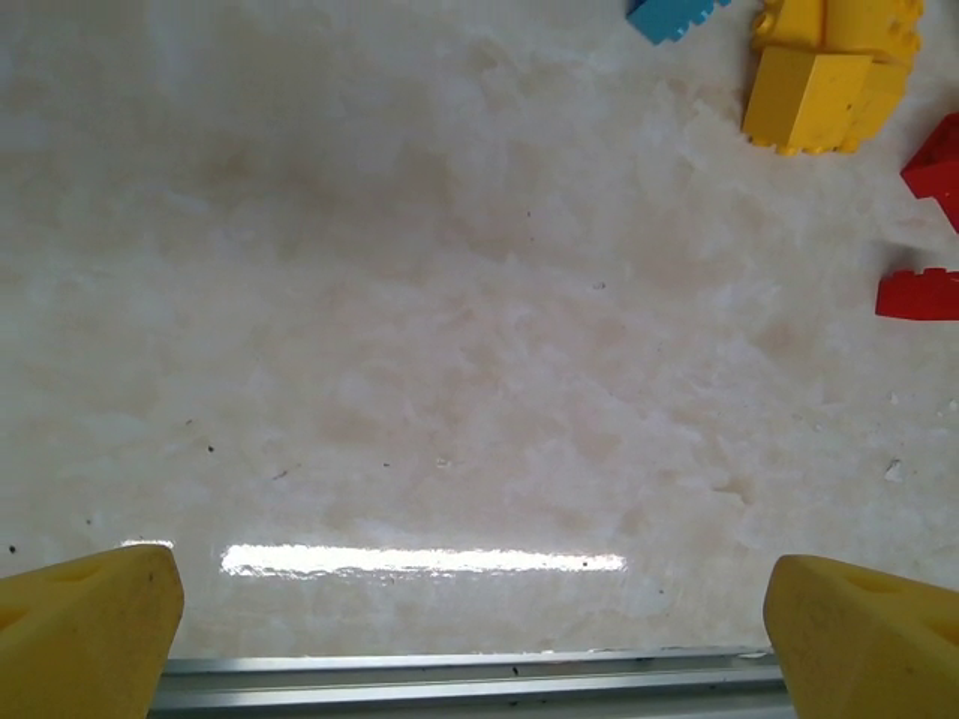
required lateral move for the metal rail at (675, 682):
right
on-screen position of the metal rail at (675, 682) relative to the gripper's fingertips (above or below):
below
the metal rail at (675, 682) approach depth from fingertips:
129 millimetres
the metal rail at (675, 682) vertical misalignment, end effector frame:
down by 206 millimetres
